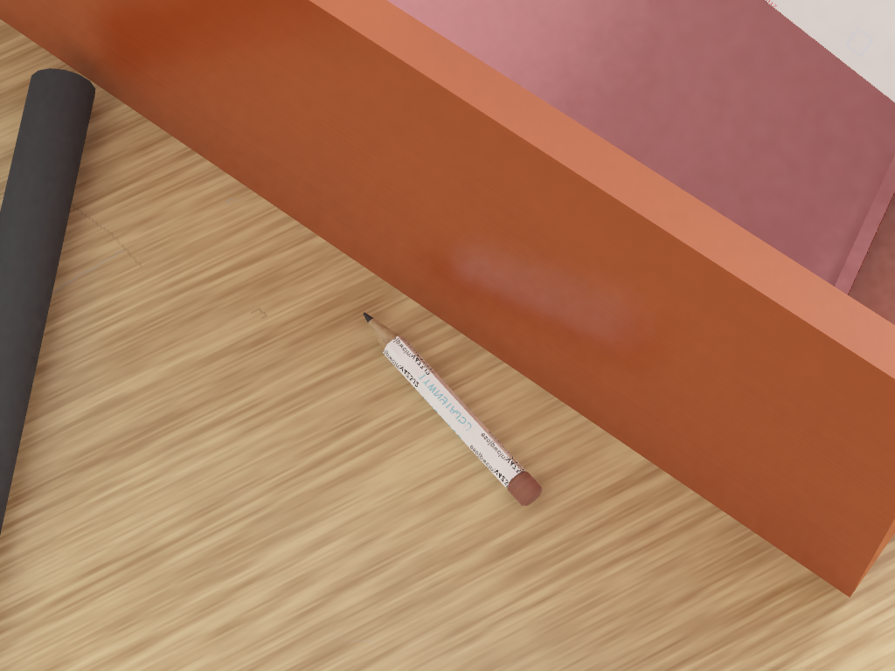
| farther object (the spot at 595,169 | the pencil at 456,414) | pencil at 456,414 |
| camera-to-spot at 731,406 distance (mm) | 674 |
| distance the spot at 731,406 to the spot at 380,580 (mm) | 146 |
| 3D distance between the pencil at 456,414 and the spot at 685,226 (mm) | 174 |
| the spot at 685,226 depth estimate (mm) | 607 |
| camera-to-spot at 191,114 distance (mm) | 781 |
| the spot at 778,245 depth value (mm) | 787 |
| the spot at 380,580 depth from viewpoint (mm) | 742 |
